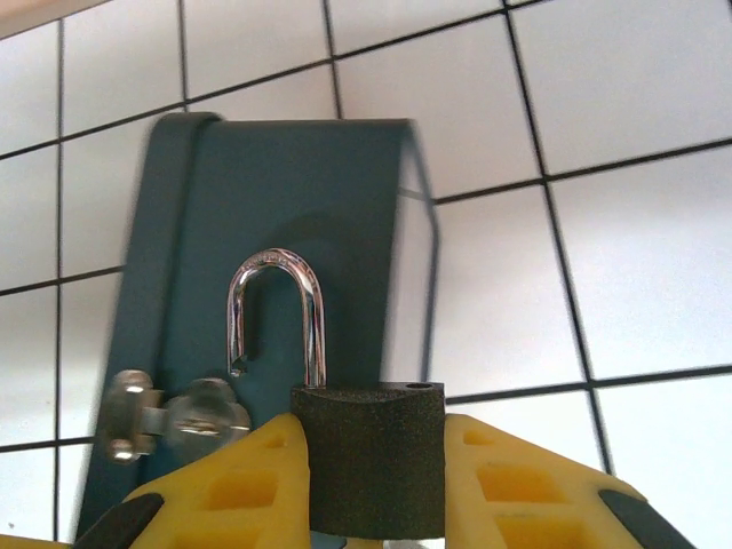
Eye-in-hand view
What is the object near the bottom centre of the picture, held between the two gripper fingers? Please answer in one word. Padlock
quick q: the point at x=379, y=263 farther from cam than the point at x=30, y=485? No
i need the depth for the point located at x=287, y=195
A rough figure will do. The camera is 12 cm from the point located at x=287, y=195.
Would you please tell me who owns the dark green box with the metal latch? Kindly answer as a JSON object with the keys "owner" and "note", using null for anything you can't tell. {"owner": null, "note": "I'm sorry, but the photo doesn't show who owns the box."}
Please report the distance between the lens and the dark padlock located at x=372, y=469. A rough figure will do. Somewhere near 8 cm.
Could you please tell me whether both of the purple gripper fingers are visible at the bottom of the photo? Both gripper fingers are visible, but they are yellow rather than purple.
